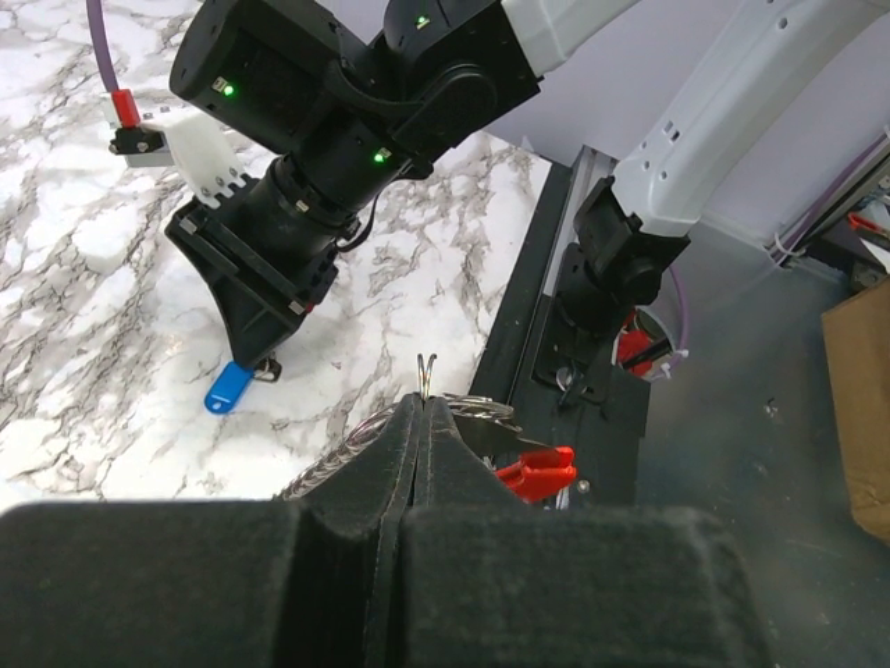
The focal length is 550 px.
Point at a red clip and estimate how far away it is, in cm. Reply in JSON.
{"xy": [545, 472], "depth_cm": 19.9}
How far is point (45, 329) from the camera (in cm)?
39.2
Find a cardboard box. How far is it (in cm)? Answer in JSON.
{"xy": [857, 326], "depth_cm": 58.3}
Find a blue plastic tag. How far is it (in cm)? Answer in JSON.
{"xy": [232, 382], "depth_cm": 40.0}
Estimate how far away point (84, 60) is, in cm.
56.8
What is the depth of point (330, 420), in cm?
41.4
